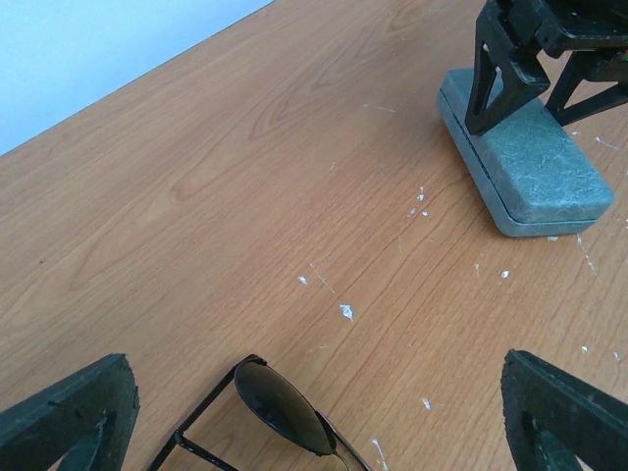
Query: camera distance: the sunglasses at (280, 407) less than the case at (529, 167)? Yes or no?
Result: Yes
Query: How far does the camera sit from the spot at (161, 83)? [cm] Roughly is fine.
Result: 44 cm
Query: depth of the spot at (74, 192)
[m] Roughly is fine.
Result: 0.34 m
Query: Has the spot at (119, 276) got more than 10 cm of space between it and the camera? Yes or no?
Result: Yes
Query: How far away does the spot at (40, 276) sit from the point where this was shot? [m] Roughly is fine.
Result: 0.29 m
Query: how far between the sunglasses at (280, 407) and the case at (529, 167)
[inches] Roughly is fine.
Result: 9 in
